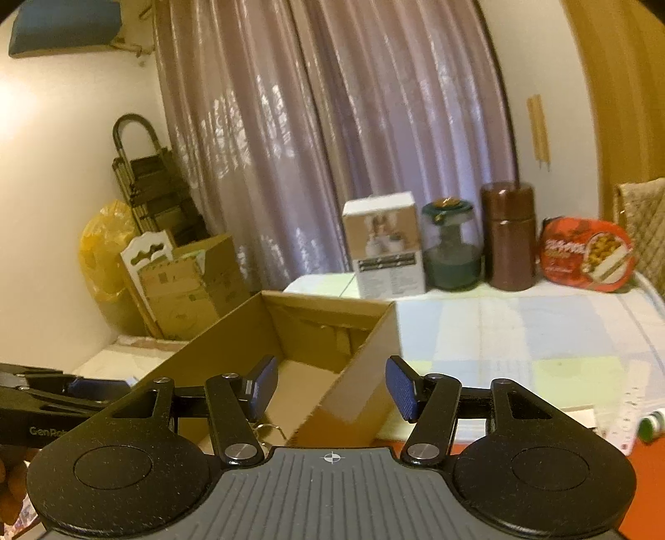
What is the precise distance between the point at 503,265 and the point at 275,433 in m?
0.477

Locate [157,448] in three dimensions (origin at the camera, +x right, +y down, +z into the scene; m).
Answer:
(-0.037, 0.034, 0.052)

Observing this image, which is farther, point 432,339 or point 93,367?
point 93,367

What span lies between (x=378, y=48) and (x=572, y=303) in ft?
4.371

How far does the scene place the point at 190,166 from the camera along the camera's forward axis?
5.694ft

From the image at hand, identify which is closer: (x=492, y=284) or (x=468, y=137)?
(x=492, y=284)

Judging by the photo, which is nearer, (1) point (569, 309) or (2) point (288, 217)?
(1) point (569, 309)

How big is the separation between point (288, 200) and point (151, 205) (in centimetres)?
81.9

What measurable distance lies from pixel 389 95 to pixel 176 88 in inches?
52.48

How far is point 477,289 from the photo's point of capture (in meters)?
0.558

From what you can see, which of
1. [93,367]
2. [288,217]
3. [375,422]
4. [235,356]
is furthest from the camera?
[288,217]

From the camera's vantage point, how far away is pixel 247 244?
1824mm

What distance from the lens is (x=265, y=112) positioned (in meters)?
1.405

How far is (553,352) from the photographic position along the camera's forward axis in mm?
354

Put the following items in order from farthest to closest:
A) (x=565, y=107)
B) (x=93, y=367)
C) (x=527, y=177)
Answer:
1. (x=93, y=367)
2. (x=527, y=177)
3. (x=565, y=107)

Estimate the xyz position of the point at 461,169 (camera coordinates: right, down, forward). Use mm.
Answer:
(578, -524, 1228)

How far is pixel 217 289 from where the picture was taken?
1.162 metres

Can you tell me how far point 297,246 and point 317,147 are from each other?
1.879 feet

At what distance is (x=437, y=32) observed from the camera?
0.964 metres

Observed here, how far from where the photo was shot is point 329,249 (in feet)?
5.547

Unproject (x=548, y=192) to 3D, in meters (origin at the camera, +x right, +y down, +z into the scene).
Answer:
(0.712, -0.314, 0.806)

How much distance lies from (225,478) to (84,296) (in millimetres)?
1708

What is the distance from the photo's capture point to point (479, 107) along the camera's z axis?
1.115m
